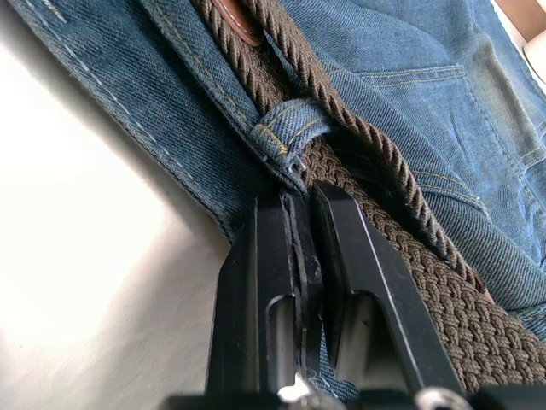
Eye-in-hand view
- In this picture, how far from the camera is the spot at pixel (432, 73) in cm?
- 18.9 centimeters or so.
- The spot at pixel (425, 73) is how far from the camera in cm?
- Maybe 18.4 centimeters.
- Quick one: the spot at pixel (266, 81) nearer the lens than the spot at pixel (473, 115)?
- Yes.
